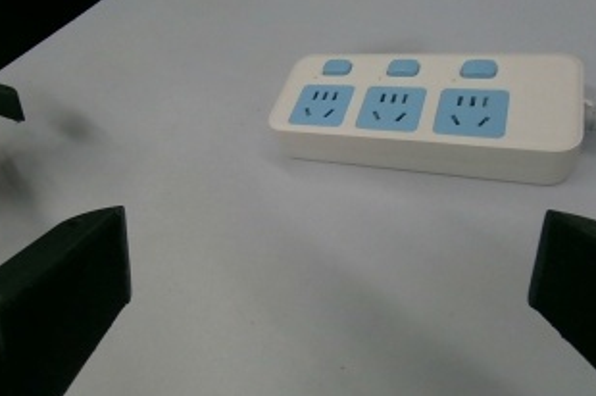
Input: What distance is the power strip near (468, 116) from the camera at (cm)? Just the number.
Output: 21.7
